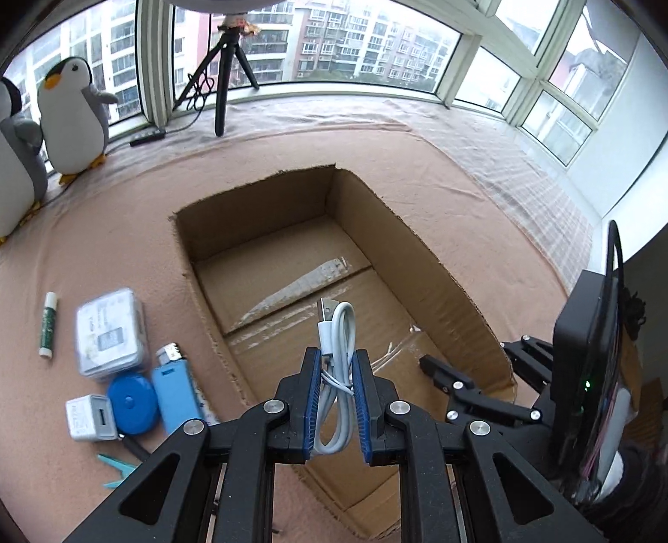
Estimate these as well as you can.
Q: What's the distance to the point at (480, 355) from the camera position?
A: It's 188 mm away.
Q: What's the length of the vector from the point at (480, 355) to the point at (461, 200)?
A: Roughly 284 mm.
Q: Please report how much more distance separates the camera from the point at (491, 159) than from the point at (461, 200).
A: About 178 mm further away.
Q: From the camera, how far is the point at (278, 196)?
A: It's roughly 233 mm from the lens.
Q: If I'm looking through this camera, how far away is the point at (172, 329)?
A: Close to 189 mm.
